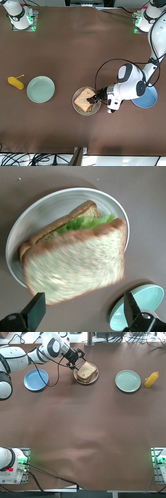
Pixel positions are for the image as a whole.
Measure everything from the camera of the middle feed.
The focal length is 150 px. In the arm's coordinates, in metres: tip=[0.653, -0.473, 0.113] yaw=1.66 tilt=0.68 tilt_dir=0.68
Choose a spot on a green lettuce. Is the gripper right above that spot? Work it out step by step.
Green lettuce: pixel (85, 222)
Spot straight below the gripper: (72, 269)
Error right in the picture ≈ 0.038 m
Error up in the picture ≈ 0.035 m
Picture right, in the arm's axes = (cos(yaw), sin(yaw)) = (cos(1.66), sin(1.66)) = (-0.089, 0.996)
Picture up, in the arm's axes = (-sin(yaw), cos(yaw)) = (-0.996, -0.089)
Move = error right × picture right + error up × picture up = 0.038 × (-0.089, 0.996) + 0.035 × (-0.996, -0.089) = (-0.038, 0.035) m
Target = tip + move = (0.653, -0.473) + (-0.038, 0.035) = (0.615, -0.438) m
Distance to move = √((-0.038)² + 0.035²) = 0.052 m
Lined up (within 0.02 m)? 0.052 ≥ 0.02, so no
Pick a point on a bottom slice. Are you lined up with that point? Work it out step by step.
Bottom slice: pixel (81, 212)
Spot straight below the gripper: (72, 269)
Error right in the picture ≈ 0.035 m
Error up in the picture ≈ 0.047 m
Picture right, in the arm's axes = (cos(yaw), sin(yaw)) = (cos(1.66), sin(1.66)) = (-0.089, 0.996)
Picture up, in the arm's axes = (-sin(yaw), cos(yaw)) = (-0.996, -0.089)
Move = error right × picture right + error up × picture up = 0.035 × (-0.089, 0.996) + 0.047 × (-0.996, -0.089) = (-0.050, 0.031) m
Target = tip + move = (0.653, -0.473) + (-0.050, 0.031) = (0.603, -0.442) m
Distance to move = √((-0.050)² + 0.031²) = 0.059 m
Lined up (within 0.02 m)? 0.059 ≥ 0.02, so no
